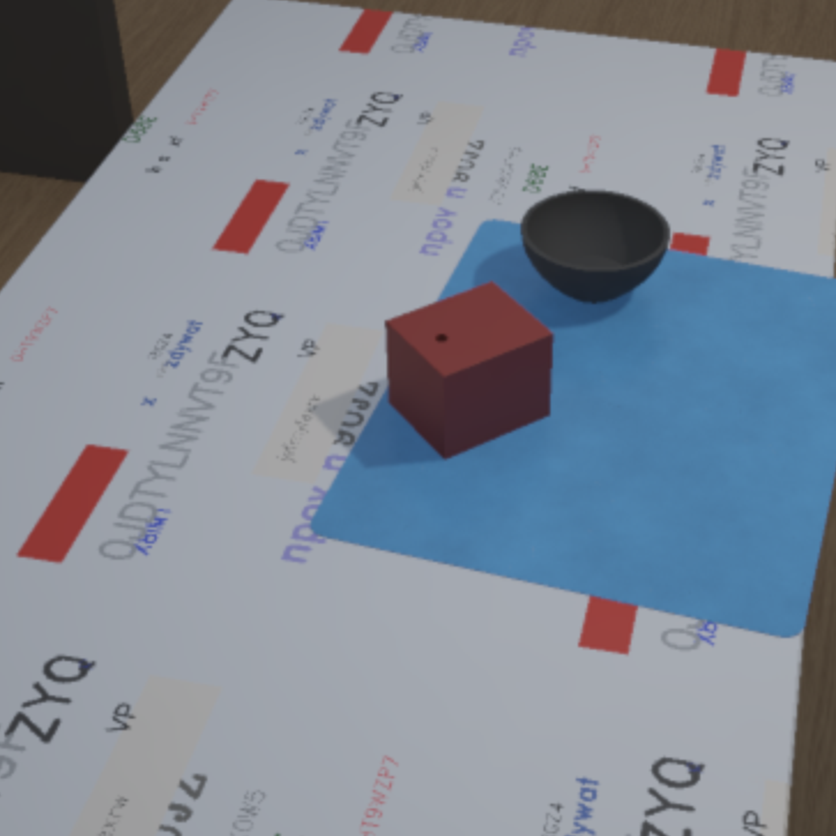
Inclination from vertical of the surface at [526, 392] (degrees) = 0
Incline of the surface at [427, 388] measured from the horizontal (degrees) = 90
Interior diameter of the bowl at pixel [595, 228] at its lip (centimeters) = 9
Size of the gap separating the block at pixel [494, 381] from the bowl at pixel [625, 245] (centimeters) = 6
